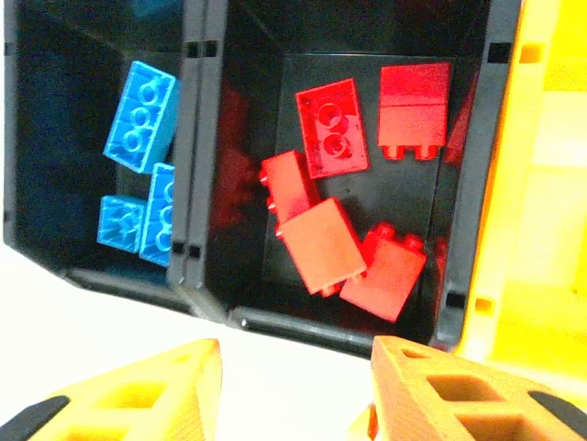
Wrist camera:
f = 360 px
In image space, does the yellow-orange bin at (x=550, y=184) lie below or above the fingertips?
The yellow-orange bin at (x=550, y=184) appears above the fingertips in the camera image.
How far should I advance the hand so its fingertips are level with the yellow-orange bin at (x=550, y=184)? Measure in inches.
4 inches.
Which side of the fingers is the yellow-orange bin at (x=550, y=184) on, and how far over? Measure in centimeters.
Looks like 13 centimeters right.
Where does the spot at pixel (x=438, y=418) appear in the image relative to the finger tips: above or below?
In the image, the spot at pixel (x=438, y=418) is below the finger tips.
